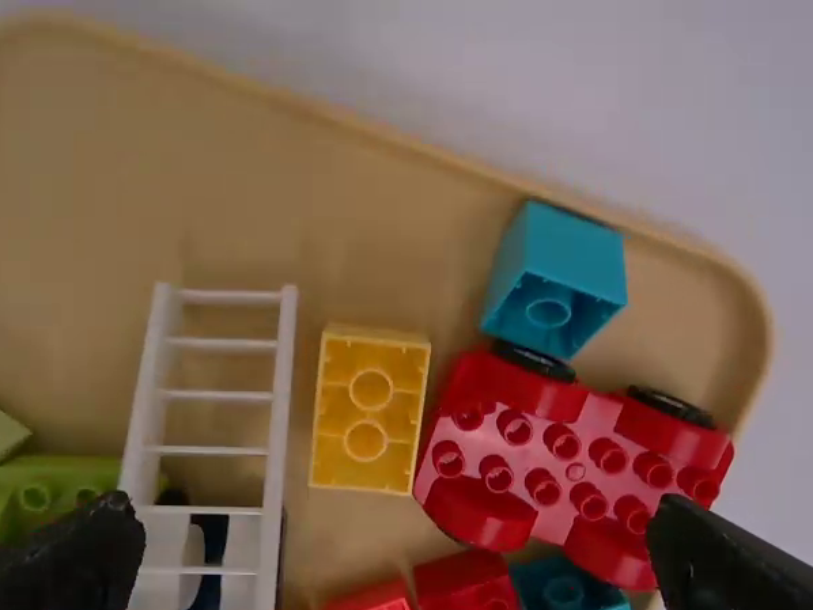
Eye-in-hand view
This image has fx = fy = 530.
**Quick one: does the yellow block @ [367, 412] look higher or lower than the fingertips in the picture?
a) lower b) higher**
b

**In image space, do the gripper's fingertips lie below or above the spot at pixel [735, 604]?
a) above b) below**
a

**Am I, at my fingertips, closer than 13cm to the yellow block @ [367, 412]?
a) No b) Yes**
b

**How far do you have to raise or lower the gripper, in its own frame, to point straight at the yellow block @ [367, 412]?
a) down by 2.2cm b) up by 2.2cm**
a

